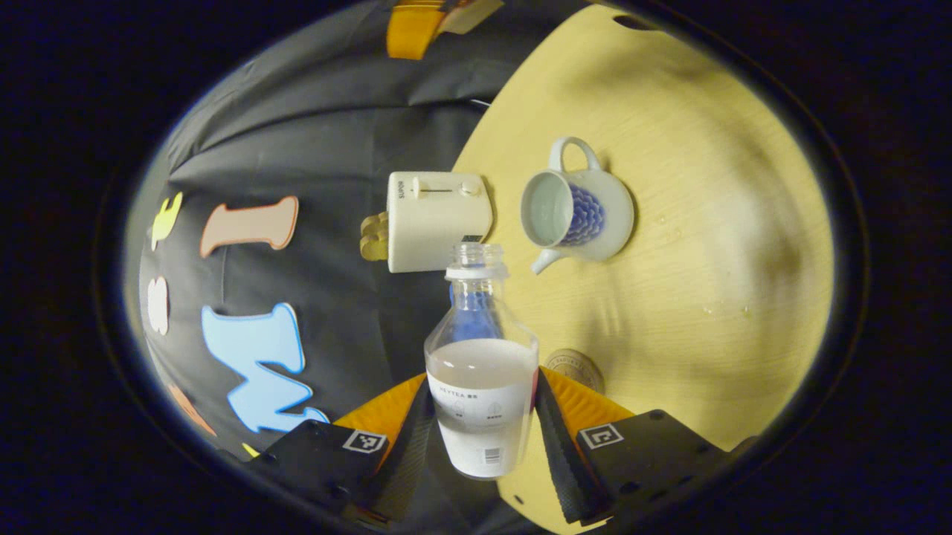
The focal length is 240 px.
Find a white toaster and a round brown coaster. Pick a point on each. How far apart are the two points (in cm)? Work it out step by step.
White toaster: at (439, 219), depth ~ 34.8 cm
Round brown coaster: at (573, 369), depth ~ 20.9 cm
Offset across the image ~ 25.6 cm
Depth offset = 34.8 - 20.9 = 13.9 cm
Total distance = sqrt(offset across the image**2 + depth offset**2) = sqrt(25.6**2 + 13.9**2) = 29.1 cm
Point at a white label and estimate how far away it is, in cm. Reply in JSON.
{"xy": [483, 387], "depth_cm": 9.4}
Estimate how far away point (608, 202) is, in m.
0.15
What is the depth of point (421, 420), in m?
0.09
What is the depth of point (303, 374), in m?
0.36
